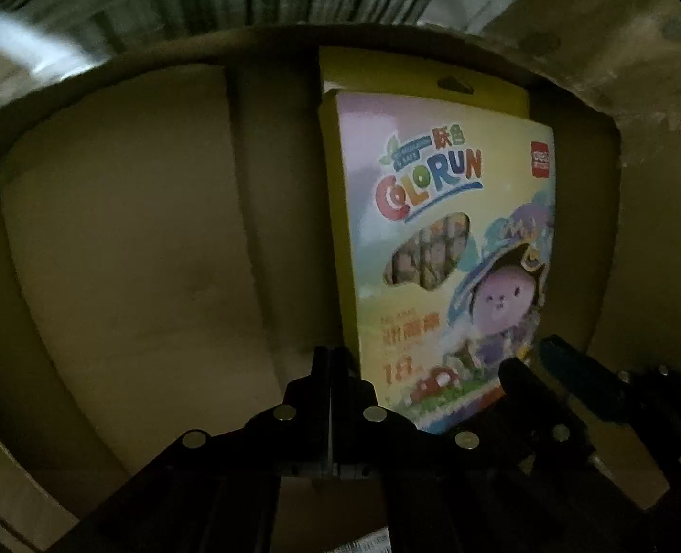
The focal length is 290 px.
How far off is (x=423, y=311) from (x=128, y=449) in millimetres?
186

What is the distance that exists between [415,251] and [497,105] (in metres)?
0.092

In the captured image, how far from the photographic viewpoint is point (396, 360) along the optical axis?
0.389ft

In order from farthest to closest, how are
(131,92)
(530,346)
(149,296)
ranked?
(530,346)
(149,296)
(131,92)

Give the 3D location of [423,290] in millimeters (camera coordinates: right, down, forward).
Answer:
(32, 5, 112)

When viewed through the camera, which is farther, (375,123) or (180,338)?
(180,338)

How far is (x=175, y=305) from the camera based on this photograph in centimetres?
10.9

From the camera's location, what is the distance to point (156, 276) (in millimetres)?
102

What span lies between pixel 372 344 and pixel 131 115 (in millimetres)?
132

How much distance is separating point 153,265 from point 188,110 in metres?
0.062

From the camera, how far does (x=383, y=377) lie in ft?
0.389

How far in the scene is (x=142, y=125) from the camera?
8.2 centimetres

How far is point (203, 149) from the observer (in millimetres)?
94

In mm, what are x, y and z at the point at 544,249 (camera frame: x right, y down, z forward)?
(114, -16, 135)

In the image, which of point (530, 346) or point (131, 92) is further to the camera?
point (530, 346)

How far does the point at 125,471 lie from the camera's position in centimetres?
12.3

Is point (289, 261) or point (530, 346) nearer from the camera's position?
point (289, 261)

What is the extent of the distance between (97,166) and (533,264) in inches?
8.24

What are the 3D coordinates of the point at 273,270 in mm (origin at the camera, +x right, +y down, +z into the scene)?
(-28, -2, 119)

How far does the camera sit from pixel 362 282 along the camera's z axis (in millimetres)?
102

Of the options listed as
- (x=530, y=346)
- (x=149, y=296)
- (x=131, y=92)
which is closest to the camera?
(x=131, y=92)

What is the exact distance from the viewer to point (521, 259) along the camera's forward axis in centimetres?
12.9

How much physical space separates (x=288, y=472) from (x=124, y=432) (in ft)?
0.425
